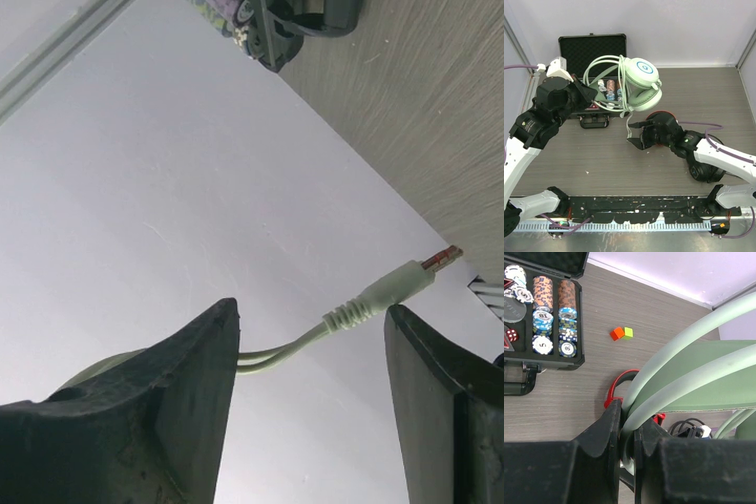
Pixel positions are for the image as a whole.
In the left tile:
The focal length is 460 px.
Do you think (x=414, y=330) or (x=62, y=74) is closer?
(x=414, y=330)

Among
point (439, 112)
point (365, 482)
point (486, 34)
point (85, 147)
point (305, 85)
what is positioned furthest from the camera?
point (85, 147)

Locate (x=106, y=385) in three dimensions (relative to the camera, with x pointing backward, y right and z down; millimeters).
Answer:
(-84, -25, 24)

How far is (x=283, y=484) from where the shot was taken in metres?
0.711

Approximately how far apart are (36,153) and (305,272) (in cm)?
46.5

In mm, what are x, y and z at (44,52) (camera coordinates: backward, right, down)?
(-756, -316, -309)

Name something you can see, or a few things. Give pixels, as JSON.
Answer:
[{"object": "plug", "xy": [395, 283]}]

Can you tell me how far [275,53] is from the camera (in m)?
0.434

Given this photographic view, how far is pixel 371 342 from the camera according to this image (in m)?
0.711

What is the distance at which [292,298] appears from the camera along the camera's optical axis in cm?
72.6

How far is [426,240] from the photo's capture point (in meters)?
0.711

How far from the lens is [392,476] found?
697 millimetres

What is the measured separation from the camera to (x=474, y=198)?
0.438 meters

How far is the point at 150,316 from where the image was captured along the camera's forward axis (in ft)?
2.440

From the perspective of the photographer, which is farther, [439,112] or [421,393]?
[439,112]

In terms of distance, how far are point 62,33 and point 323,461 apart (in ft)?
2.574

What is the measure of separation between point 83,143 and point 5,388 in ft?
1.316

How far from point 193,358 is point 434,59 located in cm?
31.2
